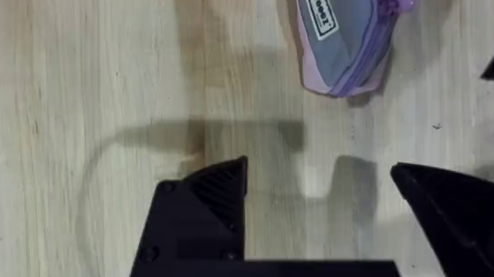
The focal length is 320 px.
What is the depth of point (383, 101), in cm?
30.8
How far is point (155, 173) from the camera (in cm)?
29.1
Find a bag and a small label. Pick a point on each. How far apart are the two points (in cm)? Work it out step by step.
Bag: pixel (348, 15), depth ≈ 23.5 cm
Small label: pixel (323, 15), depth ≈ 25.2 cm
Offset in the image plane ≈ 1.6 cm
Depth offset = 25.2 - 23.5 = 1.7 cm
Distance = sqrt(offset in the image plane^2 + depth offset^2) = sqrt(1.6^2 + 1.7^2) = 2.3 cm
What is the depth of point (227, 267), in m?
0.11
